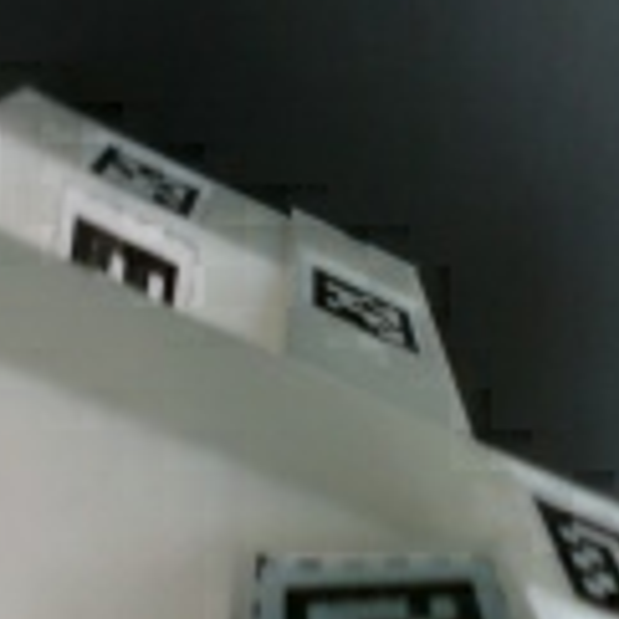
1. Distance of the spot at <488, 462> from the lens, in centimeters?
Close to 11.9 cm.
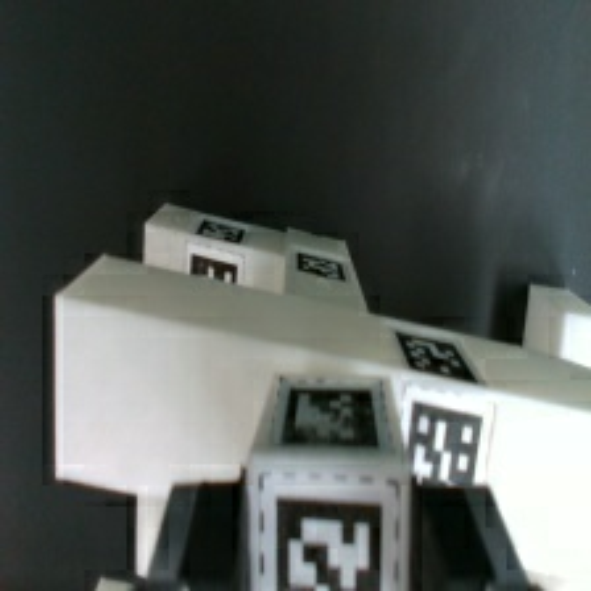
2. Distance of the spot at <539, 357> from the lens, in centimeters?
Close to 13.8 cm.
